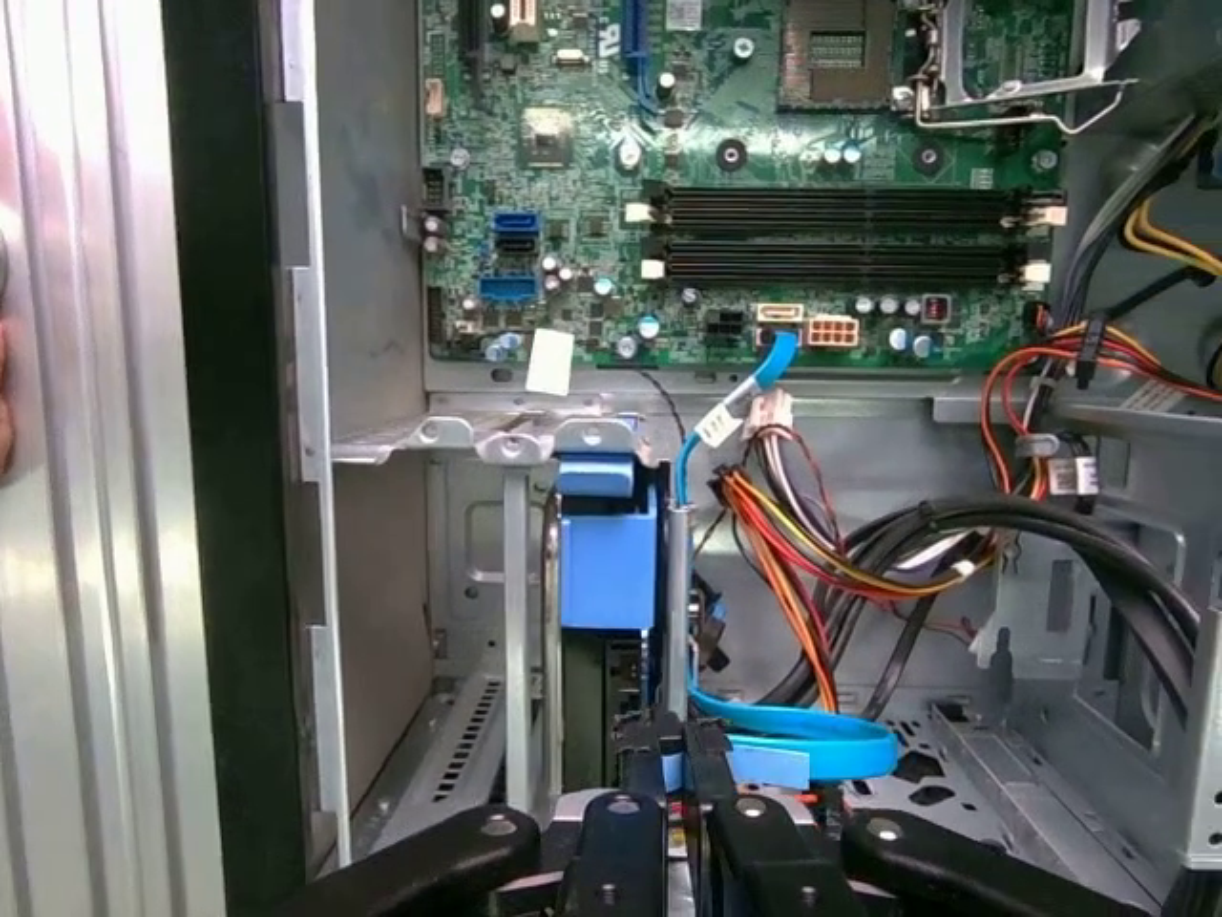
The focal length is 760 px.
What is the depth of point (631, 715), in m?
0.17
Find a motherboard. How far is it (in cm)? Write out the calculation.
Position in the image: (673, 182)
Endpoints: (425, 182), (1058, 186)
Size in pixels = √((1058 − 425)² + (186 − 182)²) = 633 px
True size ≈ 24.2 cm
Distance = focal length × true size / size in pixels = 760 × 24.2 / 633 = 29.1 cm
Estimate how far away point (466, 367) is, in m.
0.31
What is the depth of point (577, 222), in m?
0.29
